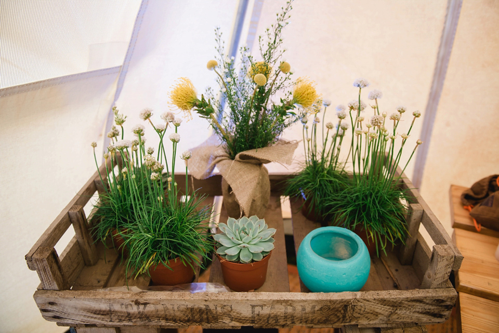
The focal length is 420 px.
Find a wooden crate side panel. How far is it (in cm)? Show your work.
Pixel: (246, 306)
Edge pixels: (40, 309), (452, 306)
Apparent size = sqrt((452 - 40)^2 + (309 - 306)^2) = 412 px
True size: about 72.7 cm
Distance from the camera = focal length * true size / apparent size = 420 * 72.7 / 412 = 74.1 cm
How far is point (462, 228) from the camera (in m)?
1.10
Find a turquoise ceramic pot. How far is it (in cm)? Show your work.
Pixel: (333, 261)
Edge pixels: (297, 253), (370, 268)
Apparent size = sqrt((370 - 297)^2 + (268 - 253)^2) = 75 px
True size: about 13.9 cm
Distance from the camera = focal length * true size / apparent size = 420 * 13.9 / 75 = 77.8 cm
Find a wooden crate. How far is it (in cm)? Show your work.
Pixel: (265, 307)
Edge pixels: (28, 266), (452, 288)
Apparent size = sqrt((452 - 28)^2 + (288 - 266)^2) = 425 px
True size: about 75.9 cm
Distance from the camera = focal length * true size / apparent size = 420 * 75.9 / 425 = 75.0 cm
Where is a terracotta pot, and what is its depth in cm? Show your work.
Pixel: (244, 274)
Edge pixels: (222, 274), (266, 273)
Apparent size = sqrt((266 - 222)^2 + (274 - 273)^2) = 44 px
True size: about 8.4 cm
Distance from the camera = focal length * true size / apparent size = 420 * 8.4 / 44 = 80.2 cm
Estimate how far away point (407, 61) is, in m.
1.22
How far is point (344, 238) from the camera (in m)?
0.85
